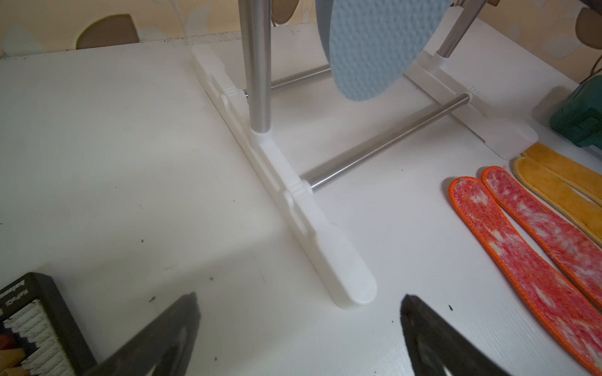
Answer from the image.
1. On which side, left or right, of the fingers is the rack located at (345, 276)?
right
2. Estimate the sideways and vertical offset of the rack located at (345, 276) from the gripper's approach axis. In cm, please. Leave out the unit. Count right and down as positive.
4.0, 5.9
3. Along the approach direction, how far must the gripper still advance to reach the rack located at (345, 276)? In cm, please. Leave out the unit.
6.8
